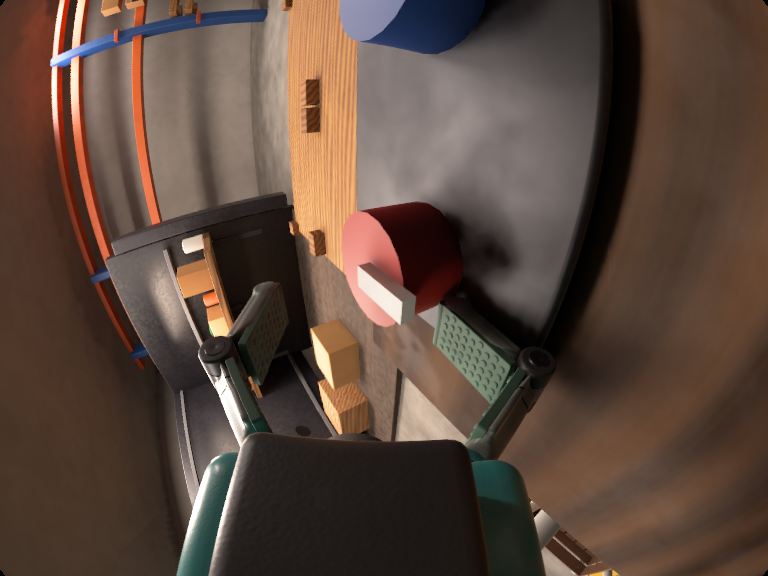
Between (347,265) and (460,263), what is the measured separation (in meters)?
0.056

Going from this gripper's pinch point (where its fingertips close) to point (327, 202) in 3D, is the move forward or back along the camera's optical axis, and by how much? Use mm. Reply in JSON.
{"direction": "forward", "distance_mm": 1591}

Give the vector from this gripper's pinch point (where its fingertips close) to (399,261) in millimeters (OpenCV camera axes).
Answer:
(11, -19, -34)

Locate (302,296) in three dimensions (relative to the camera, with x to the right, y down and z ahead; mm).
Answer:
(-1097, 114, 3756)

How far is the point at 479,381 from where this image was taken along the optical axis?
10.7 centimetres

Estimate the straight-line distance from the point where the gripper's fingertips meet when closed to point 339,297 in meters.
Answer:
2.451

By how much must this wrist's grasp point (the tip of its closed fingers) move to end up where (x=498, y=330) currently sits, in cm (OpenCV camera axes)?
(5.1, 0.7, -3.0)

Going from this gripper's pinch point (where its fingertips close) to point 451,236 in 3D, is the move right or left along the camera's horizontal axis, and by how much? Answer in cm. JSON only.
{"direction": "right", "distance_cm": 3.4}

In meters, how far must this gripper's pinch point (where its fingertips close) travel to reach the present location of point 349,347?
2.362

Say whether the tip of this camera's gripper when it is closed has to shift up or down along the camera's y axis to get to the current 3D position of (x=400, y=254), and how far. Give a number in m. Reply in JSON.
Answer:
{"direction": "up", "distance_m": 0.022}

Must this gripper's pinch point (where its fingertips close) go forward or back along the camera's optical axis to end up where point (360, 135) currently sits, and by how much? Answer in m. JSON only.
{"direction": "forward", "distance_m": 0.018}

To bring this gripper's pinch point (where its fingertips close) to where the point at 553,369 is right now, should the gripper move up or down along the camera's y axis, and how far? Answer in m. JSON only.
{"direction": "down", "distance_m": 0.019}

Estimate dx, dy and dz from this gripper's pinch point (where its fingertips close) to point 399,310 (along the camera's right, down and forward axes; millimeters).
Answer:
(11, -2, -37)

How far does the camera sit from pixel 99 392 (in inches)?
97.87

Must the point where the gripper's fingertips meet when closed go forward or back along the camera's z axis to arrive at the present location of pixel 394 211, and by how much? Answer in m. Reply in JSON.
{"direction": "back", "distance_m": 0.022}

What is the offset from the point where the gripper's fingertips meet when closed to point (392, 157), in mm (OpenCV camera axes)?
(10, -77, 1)

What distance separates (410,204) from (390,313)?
0.167 feet

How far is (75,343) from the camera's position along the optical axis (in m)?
2.235

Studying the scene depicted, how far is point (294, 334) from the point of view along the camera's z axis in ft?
13.018

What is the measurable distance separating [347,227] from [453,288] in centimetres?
5.5
